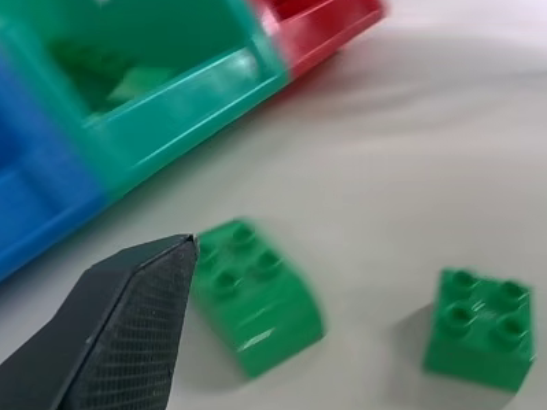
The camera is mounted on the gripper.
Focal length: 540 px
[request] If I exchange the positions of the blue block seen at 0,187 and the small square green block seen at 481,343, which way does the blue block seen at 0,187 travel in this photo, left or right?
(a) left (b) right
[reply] b
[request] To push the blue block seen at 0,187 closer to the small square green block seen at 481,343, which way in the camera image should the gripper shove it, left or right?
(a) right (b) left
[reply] a
